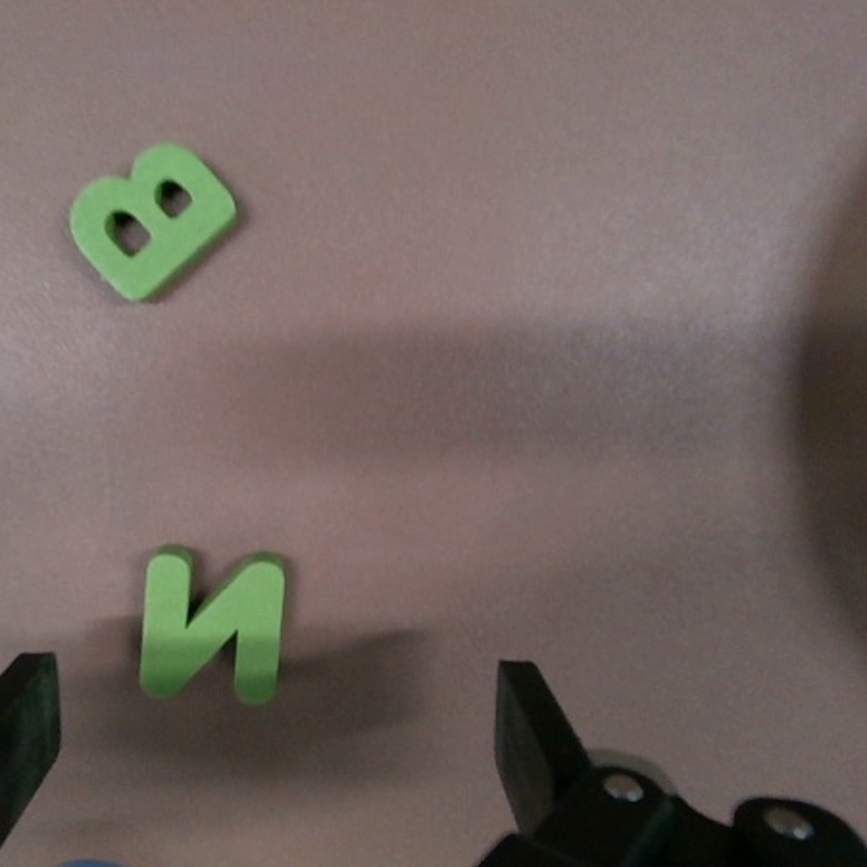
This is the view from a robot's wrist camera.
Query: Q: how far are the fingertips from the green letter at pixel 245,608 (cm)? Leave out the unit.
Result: 2.2
